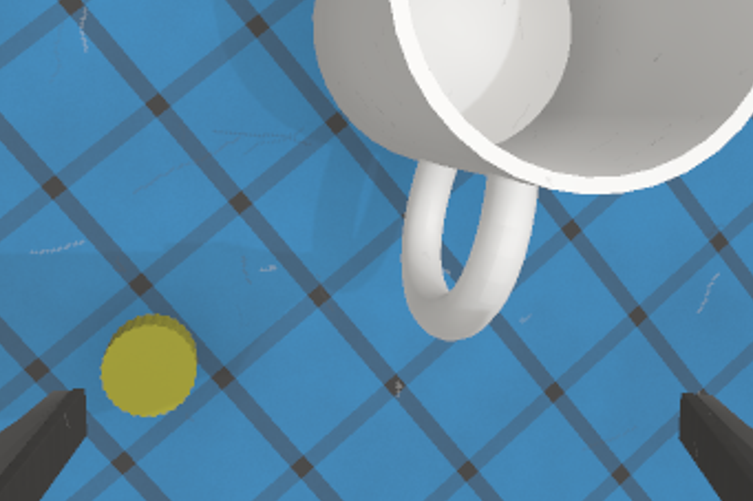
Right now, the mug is 16.4 cm from the gripper tips.
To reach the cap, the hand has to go left.
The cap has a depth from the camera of 23.7 cm.
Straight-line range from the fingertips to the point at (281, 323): 13.3 cm.
